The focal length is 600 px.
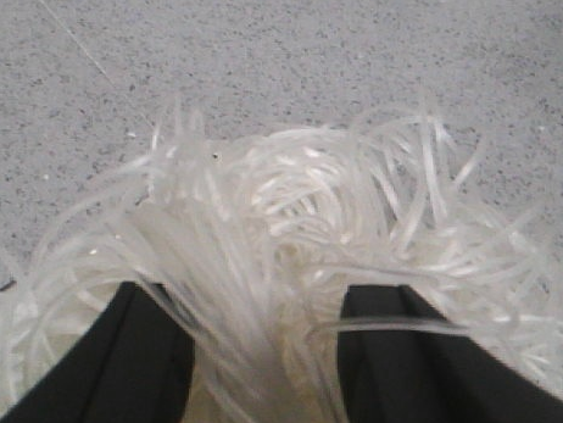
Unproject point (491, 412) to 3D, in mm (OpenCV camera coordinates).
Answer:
(26, 24, 75)

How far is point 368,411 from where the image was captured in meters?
0.093

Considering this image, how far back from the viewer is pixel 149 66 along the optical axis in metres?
0.299

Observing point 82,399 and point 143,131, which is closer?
point 82,399

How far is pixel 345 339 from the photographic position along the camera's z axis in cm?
10.7

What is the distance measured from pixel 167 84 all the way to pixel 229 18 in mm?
57

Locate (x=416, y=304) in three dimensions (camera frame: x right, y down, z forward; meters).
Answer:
(0.024, 0.016, 0.107)

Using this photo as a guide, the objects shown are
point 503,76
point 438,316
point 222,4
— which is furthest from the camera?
point 222,4

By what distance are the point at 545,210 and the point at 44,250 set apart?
0.210 m

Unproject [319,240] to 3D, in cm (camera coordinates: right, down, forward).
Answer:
(0.9, 0.7, 14.4)

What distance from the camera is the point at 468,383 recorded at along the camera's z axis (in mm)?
81

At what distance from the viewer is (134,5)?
323 millimetres

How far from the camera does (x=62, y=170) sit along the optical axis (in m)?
0.262

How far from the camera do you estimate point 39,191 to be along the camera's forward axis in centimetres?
25.5

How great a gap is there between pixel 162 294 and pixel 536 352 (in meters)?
0.137

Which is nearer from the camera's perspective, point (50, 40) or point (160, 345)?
point (160, 345)

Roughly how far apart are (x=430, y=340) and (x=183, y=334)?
1.59 inches

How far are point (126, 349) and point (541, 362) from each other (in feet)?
0.479

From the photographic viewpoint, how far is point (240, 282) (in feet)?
0.389

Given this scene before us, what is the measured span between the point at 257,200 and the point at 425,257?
5.8 cm

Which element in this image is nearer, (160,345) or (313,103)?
(160,345)

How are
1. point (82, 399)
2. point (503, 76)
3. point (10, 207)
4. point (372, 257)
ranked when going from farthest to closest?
point (503, 76)
point (10, 207)
point (372, 257)
point (82, 399)

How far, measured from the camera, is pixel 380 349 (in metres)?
0.096
